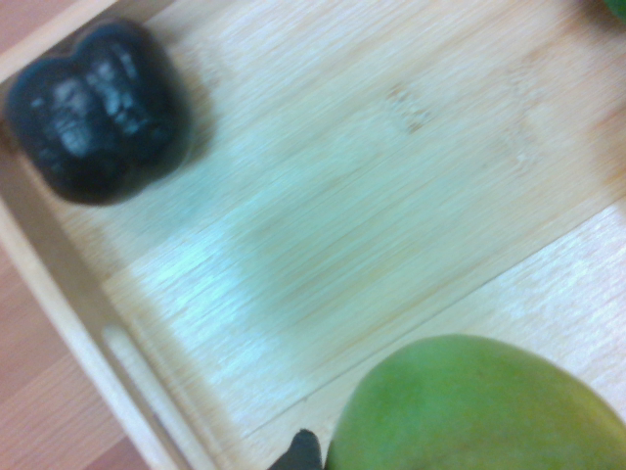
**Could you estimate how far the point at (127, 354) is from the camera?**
24 centimeters

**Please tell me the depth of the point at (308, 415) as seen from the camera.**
24 centimeters

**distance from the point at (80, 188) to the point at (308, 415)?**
13 centimeters

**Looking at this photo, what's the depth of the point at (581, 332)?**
24 centimeters

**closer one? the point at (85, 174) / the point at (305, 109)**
The point at (85, 174)

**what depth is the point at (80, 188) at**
20 centimeters

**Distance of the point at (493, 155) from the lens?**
24 centimeters

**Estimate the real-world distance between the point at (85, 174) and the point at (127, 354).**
8 centimeters

